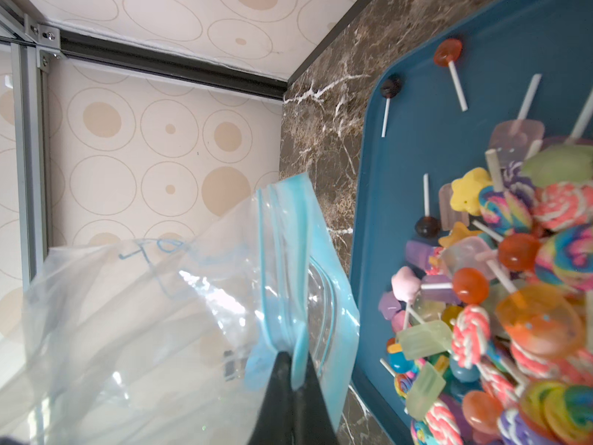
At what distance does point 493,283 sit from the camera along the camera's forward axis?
111 millimetres

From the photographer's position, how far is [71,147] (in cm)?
43.4

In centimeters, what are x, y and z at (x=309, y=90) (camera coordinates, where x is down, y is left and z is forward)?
(-18.5, -1.9, 37.3)

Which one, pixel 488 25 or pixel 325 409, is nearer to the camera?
pixel 325 409

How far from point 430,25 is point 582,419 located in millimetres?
215

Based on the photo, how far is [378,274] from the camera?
8.68 inches

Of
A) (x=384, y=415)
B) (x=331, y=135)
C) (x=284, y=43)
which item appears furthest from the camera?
(x=284, y=43)

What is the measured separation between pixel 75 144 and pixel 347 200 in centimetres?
49.0

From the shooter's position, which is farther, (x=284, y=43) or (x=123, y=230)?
(x=123, y=230)

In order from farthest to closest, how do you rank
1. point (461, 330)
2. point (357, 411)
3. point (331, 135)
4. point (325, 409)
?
1. point (331, 135)
2. point (357, 411)
3. point (461, 330)
4. point (325, 409)

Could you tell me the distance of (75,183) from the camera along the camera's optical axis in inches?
17.39

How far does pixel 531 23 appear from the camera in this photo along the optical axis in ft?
0.40

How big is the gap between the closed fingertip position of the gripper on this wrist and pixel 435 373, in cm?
9.5

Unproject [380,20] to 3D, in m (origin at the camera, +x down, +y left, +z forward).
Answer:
(-0.174, -0.078, 0.229)

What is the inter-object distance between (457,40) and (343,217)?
17.0 centimetres

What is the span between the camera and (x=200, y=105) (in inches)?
19.86

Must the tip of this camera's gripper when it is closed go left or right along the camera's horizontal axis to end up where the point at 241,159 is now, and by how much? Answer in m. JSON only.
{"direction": "left", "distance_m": 0.121}

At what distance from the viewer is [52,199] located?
43.3 cm

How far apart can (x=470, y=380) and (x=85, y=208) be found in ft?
1.92

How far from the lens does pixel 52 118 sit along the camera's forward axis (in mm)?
420

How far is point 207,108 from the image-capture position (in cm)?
51.0

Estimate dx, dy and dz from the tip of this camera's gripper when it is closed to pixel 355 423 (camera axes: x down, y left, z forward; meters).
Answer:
(0.141, -0.061, 0.161)

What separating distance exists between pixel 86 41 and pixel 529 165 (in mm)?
595

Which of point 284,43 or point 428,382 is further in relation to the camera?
point 284,43

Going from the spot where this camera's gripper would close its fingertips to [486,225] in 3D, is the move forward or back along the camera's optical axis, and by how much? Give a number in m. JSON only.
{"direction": "forward", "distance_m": 0.033}

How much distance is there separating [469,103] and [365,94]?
0.12m

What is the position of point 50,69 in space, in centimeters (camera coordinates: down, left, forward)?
(-24.2, 41.7, 41.2)
